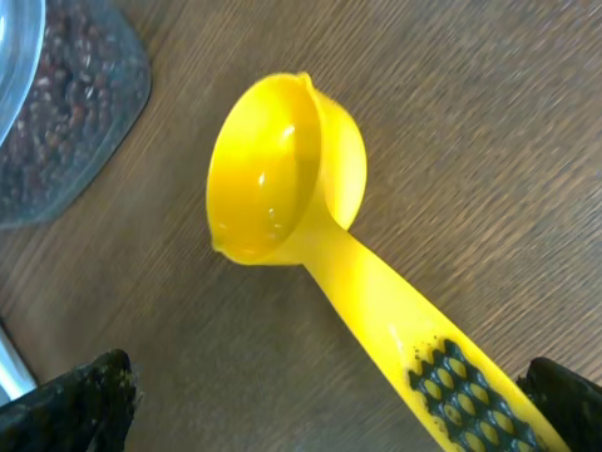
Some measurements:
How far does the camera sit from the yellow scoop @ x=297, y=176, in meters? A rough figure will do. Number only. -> 0.14
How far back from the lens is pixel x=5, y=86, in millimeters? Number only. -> 149
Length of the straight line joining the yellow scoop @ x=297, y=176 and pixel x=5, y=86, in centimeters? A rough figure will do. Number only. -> 11
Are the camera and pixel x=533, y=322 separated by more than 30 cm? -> No.
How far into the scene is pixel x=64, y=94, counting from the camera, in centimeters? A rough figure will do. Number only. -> 18
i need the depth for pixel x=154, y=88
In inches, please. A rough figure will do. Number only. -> 8
